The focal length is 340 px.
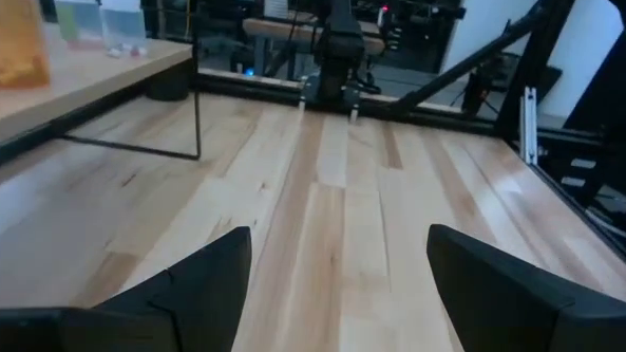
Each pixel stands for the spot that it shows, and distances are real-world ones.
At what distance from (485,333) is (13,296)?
0.315m

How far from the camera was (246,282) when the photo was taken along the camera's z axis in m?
0.098

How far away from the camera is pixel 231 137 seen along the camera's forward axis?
53.6 centimetres

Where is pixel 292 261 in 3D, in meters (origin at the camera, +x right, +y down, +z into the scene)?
(-0.019, 0.079, 0.316)

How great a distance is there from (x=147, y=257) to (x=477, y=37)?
3873 mm

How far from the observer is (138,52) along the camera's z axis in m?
0.317

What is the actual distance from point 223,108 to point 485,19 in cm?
354.5

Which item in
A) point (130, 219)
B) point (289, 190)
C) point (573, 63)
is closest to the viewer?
point (130, 219)

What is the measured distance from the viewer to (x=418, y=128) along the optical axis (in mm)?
682

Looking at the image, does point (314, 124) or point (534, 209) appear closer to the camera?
point (534, 209)

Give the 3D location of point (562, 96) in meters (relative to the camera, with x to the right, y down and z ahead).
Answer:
(2.321, -0.738, 3.199)

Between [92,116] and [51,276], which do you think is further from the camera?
[92,116]

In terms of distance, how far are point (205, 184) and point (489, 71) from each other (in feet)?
2.231

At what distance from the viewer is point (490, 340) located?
75mm

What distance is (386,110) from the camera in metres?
0.697

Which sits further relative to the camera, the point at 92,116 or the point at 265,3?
the point at 265,3

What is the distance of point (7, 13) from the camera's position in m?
0.195

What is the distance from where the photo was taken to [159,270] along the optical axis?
0.939 feet

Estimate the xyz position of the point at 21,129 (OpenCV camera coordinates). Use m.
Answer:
(-0.164, -0.026, 0.189)

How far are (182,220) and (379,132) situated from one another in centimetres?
40.8

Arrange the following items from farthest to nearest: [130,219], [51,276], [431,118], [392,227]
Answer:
[431,118] > [392,227] > [130,219] > [51,276]

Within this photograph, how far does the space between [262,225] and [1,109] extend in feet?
0.742

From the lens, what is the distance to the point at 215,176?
43.2cm
